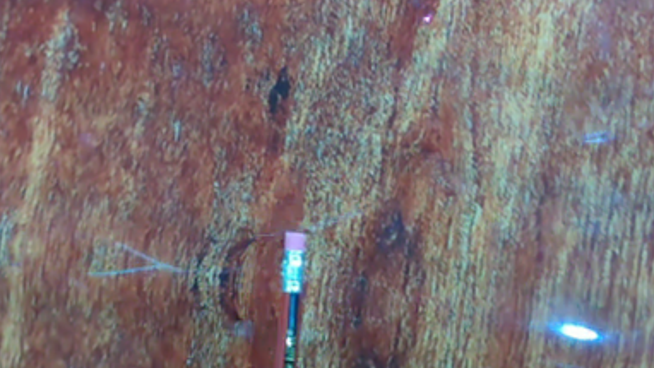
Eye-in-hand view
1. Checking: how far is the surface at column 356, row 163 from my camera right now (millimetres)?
308 millimetres
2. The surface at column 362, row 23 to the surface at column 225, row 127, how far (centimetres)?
6.8 centimetres
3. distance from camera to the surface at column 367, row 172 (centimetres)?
30.8 centimetres
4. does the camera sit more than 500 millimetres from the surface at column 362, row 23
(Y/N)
N
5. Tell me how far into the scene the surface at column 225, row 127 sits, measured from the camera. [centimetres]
30.5 centimetres
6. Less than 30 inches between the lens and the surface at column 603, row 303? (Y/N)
Y
